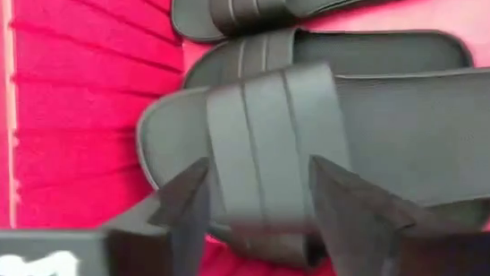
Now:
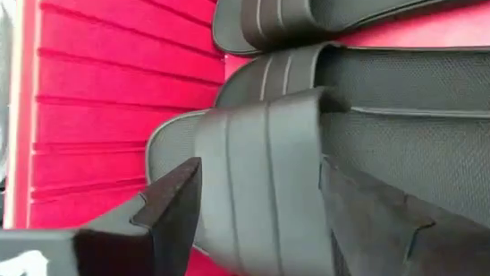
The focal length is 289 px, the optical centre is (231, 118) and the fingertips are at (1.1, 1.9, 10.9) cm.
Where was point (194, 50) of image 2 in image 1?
[157, 36]
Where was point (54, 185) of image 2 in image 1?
[38, 175]
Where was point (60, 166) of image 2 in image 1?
[43, 154]
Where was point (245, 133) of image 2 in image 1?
[264, 102]
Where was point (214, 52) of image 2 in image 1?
[174, 39]
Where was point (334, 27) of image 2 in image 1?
[301, 13]
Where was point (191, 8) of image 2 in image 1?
out of view
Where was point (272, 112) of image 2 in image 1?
[289, 78]
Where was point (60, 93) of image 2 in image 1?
[36, 72]
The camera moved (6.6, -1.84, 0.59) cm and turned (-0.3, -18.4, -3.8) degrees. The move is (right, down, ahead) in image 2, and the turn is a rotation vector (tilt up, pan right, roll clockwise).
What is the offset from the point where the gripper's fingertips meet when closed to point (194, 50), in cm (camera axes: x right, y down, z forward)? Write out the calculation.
In image 1: (157, 36)
Lens distortion: small
With the camera's turn undone = (157, 36) rotated by (0.3, 18.4, 3.8) degrees = (257, 35)
Parallax in x = 257 - 194 = 63 px
Pixels from centre = 257 - 231 = 26 px
Depth = (focal length * move right - pixels from centre * move ahead) / parallax = (289 * 6.6 - 26 * 0.59) / 63 = (1907.4 - 15.34) / 63 = 1892.06 / 63 = 30.0 cm
Right of the camera = (x - centre x) * depth / focal length = (194 - 231) * 30.0 / 289 = -3.8 cm
Down from the camera = (y - centre y) * depth / focal length = (50 - 118) * 30.0 / 289 = -7.1 cm
From the fingertips = (right, down, depth) - fingertips = (-3.8, -7.1, 30.0) - (1.1, 1.9, 10.9) = (-4.9, -9.0, 19.1) cm
Between the fingers? no
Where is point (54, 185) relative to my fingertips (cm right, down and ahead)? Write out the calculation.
In image 1: (38, 175)
Lens distortion: small
With the camera's turn undone = (38, 175) rotated by (0.3, 18.4, 3.8) degrees = (149, 157)
Parallax in x = 149 - 54 = 95 px
Pixels from centre = 149 - 231 = -82 px
Depth = (focal length * move right - pixels from centre * move ahead) / parallax = (289 * 6.6 - (-82) * 0.59) / 95 = (1907.4 - (-48.38)) / 95 = 1955.78 / 95 = 20.6 cm
Right of the camera ~ -12.8 cm
Down from the camera ~ 4.8 cm
From the fingertips = (right, down, depth) - fingertips = (-12.8, 4.8, 20.6) - (1.1, 1.9, 10.9) = (-13.9, 2.9, 9.7) cm
Between the fingers? no
